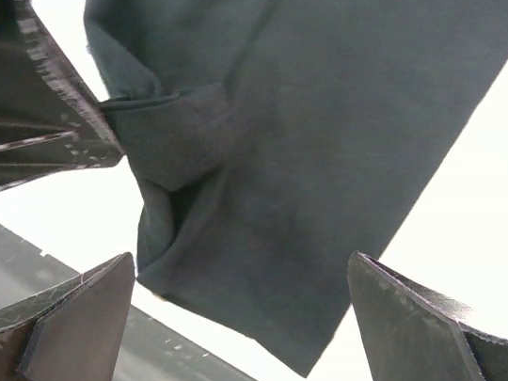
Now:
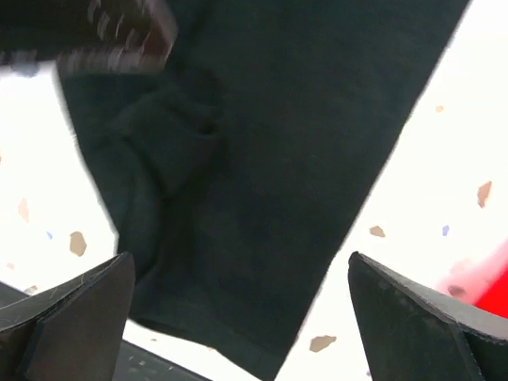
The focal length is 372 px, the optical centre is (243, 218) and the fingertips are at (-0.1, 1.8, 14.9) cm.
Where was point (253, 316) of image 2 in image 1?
[293, 308]
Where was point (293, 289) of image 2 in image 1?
[335, 283]
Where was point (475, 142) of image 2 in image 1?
out of view
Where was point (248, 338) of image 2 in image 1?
[287, 330]
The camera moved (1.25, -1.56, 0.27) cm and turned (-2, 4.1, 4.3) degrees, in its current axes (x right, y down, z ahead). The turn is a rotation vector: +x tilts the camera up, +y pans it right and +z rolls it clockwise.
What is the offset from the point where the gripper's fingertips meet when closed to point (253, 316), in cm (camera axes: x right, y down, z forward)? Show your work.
Same point in image 1: (293, 308)
Lens distortion: small
Without the rotation = (293, 308) rotated by (2, -4.1, -4.3) degrees = (272, 291)
Shift in y = 291 - 316 = -25 px
Pixels from centre = 291 - 218 = 73 px
Depth = (focal length * move down - pixels from centre * move ahead) / shift = (372 * (-1.56) - 73 * 0.27) / (-25) = (-580.32 - 19.71) / (-25) = -600.03 / (-25) = 24.0 cm
Right of the camera = (x - centre x) * depth / focal length = (253 - 243) * 24.0 / 372 = 0.6 cm
Down from the camera = (y - centre y) * depth / focal length = (316 - 218) * 24.0 / 372 = 6.3 cm
From the fingertips = (right, down, depth) - fingertips = (0.6, 6.3, 24.0) - (-0.1, 1.8, 14.9) = (0.7, 4.5, 9.1) cm
Would closing now pinch that exact spot? no
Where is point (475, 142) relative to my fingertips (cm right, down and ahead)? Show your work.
Same point in image 1: out of view, so can't triangulate
Estimated depth: about 21.6 cm
Right of the camera: about 13.7 cm
Down from the camera: about -4.5 cm
From the fingertips = (right, down, depth) - fingertips = (13.7, -4.5, 21.6) - (-0.1, 1.8, 14.9) = (13.8, -6.3, 6.7) cm
Would closing now pinch that exact spot? no
